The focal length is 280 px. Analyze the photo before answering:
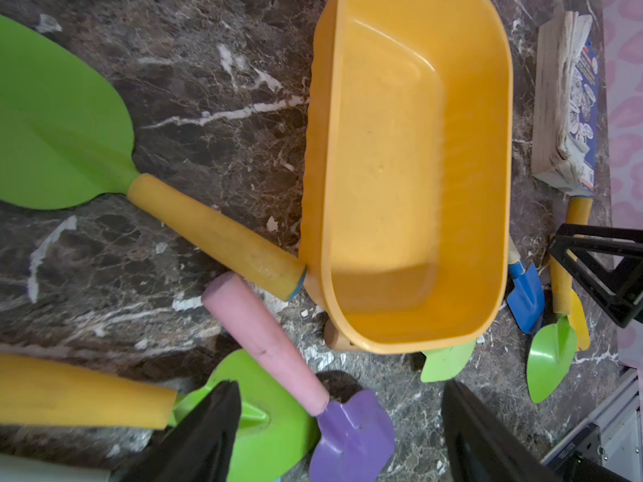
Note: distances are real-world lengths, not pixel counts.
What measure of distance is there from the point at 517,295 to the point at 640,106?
1.654ft

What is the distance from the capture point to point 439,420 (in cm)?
27.0

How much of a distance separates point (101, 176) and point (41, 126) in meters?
0.030

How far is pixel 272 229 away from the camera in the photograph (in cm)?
19.8

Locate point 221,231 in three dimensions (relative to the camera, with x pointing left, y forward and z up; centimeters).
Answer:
(5.4, 15.7, 0.5)

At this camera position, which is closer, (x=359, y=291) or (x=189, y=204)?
(x=189, y=204)

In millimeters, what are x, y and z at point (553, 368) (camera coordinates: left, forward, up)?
(-302, 343, -156)

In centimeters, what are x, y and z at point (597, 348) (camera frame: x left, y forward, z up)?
(-46.7, 44.1, -16.9)

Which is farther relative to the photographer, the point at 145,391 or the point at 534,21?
the point at 534,21

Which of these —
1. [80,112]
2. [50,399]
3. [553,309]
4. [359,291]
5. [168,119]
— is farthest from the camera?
[553,309]

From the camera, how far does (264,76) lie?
0.195 metres

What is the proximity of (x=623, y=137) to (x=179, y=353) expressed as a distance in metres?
0.800

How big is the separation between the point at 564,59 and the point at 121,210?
1.626ft

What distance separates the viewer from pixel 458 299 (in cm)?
23.2

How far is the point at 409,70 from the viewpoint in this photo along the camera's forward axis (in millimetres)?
240

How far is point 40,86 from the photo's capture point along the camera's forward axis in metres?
0.141

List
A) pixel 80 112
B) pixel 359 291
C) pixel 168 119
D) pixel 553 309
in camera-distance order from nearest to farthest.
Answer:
pixel 80 112 < pixel 168 119 < pixel 359 291 < pixel 553 309

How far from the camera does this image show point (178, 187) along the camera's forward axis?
0.173m

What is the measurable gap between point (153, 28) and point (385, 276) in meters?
0.218

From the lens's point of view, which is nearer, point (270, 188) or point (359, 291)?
point (270, 188)

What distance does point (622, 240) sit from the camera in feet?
0.916

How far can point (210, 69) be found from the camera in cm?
18.1

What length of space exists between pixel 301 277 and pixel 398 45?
7.94 inches
